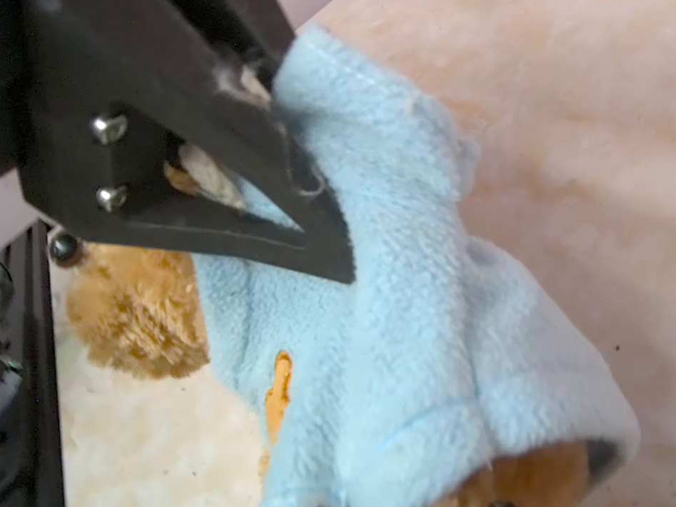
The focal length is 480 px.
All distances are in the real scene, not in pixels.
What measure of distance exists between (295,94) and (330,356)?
0.059m

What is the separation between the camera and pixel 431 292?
0.324 feet

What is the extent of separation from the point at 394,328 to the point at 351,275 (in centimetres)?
2.6

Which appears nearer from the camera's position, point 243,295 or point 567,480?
point 567,480

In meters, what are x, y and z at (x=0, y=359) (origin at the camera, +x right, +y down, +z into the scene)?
(-0.244, 0.074, 0.397)

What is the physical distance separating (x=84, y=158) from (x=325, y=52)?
0.060 m

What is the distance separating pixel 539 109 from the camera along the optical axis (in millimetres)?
299

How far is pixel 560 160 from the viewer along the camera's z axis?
262 millimetres

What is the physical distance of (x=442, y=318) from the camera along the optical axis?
0.094 m

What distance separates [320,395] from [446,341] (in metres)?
0.034

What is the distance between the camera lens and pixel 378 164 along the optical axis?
113 millimetres

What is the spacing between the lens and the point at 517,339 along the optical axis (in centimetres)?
9.5

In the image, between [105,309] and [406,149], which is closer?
[406,149]

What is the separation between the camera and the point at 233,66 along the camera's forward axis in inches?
4.86

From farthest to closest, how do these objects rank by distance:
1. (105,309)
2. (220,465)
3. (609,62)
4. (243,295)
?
(609,62), (220,465), (105,309), (243,295)

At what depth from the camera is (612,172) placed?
236mm

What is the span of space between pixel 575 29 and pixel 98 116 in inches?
13.39

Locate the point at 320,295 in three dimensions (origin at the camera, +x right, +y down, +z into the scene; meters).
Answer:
(-0.004, 0.011, 0.131)

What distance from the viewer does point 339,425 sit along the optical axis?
0.339 ft

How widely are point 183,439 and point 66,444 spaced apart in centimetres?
10.4

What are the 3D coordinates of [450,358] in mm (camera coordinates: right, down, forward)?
(22, 19, 90)

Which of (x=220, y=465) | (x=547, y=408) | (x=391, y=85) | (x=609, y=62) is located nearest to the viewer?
(x=547, y=408)
